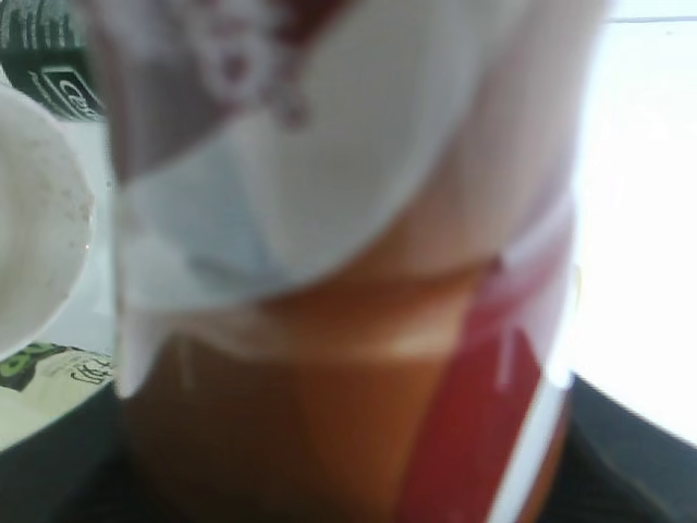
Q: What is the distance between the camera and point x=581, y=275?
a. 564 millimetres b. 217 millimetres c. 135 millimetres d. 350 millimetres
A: d. 350 millimetres
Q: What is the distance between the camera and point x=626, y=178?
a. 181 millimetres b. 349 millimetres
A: b. 349 millimetres
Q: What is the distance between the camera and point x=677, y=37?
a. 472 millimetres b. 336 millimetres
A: b. 336 millimetres
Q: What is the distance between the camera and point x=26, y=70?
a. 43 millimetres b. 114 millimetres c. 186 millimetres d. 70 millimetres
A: c. 186 millimetres
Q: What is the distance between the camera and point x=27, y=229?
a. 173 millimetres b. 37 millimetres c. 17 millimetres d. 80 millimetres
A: a. 173 millimetres
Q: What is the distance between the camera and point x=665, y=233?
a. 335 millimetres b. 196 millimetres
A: a. 335 millimetres
